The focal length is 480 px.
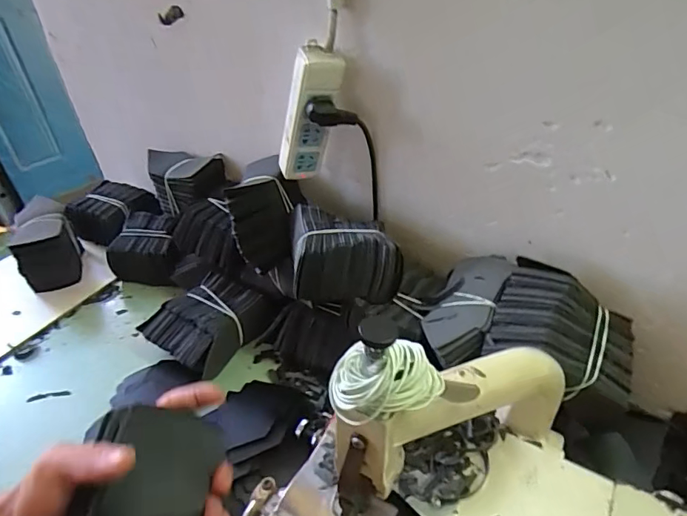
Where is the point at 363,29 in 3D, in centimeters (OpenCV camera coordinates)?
(2.3, -25.9, 54.1)

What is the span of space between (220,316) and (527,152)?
466 millimetres

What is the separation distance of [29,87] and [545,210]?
2.439 m

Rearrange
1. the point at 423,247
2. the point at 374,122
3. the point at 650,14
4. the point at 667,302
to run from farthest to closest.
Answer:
the point at 423,247 → the point at 374,122 → the point at 667,302 → the point at 650,14

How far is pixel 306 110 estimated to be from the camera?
58.2cm

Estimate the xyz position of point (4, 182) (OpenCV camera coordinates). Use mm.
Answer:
(-1668, -370, 2353)

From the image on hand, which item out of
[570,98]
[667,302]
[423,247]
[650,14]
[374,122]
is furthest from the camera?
[423,247]

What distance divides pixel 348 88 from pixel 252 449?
0.451m

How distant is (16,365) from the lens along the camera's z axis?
0.728 meters

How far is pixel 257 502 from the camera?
44.2 cm

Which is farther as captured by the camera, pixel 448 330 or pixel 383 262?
pixel 383 262

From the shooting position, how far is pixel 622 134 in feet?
1.480

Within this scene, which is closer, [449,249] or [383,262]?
[383,262]

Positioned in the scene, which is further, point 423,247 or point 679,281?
point 423,247

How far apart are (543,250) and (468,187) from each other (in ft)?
0.380

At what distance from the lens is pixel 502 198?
1.854 ft

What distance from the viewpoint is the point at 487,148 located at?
1.763 feet

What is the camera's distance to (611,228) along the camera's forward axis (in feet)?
1.680

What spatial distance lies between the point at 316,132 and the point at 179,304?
1.070 ft

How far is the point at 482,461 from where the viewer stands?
447mm

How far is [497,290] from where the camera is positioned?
54.5 cm

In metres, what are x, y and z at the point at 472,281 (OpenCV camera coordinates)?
(0.154, 0.028, 0.569)

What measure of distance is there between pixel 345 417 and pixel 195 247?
1.779 ft
